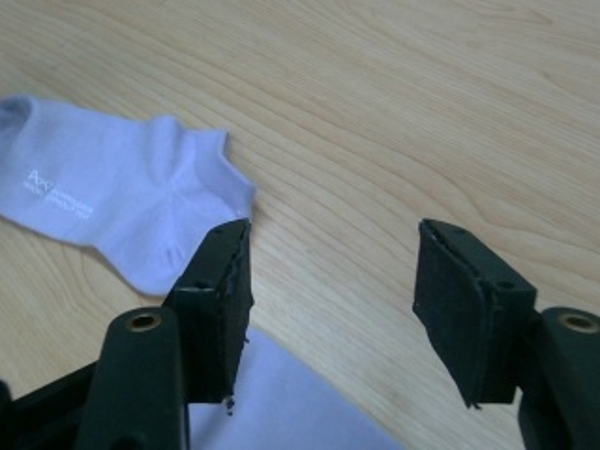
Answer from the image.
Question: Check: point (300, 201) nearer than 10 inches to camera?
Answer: Yes

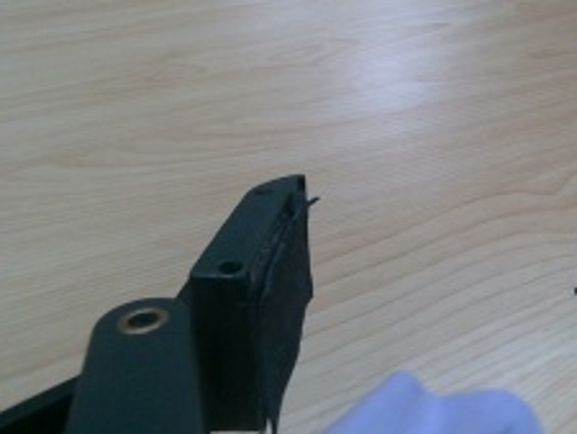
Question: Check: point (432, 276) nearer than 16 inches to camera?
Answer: Yes

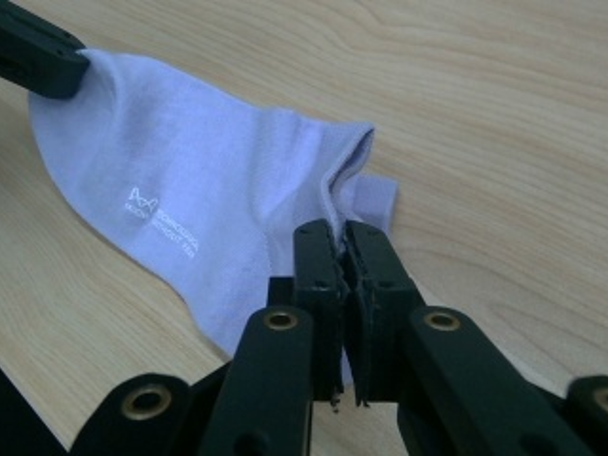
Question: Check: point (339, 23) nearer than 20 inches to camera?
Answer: Yes

